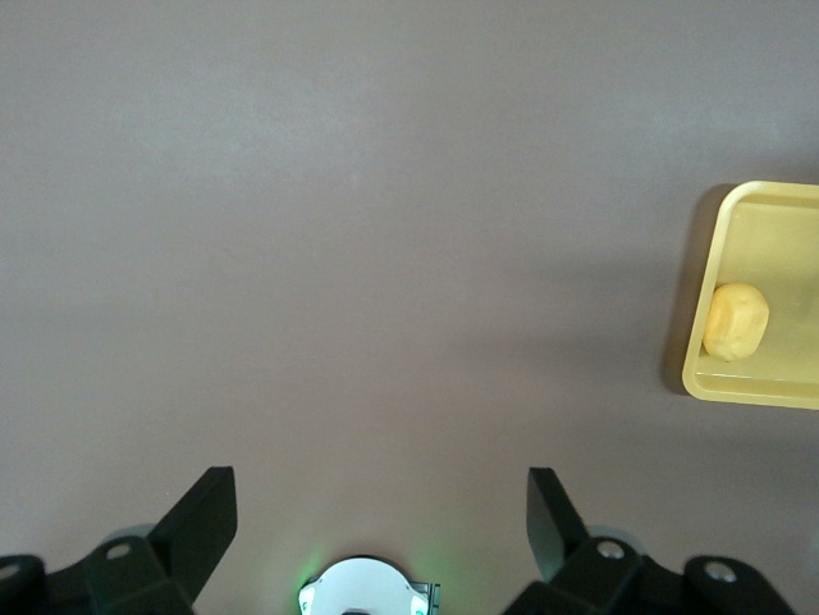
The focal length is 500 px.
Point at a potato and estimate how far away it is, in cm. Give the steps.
Position in the image: (737, 320)
Endpoints: (727, 361), (746, 283)
Apparent size = sqrt((746 - 727)**2 + (361 - 283)**2) = 80 px
Physical size ~ 9.3 cm
Distance from the camera = focal length * physical size / apparent size = 500 * 9.3 / 80 = 58.1 cm
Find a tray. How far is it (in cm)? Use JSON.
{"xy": [755, 387], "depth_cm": 61.0}
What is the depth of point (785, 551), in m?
0.668
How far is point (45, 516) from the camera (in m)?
0.712
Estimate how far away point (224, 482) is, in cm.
14.2
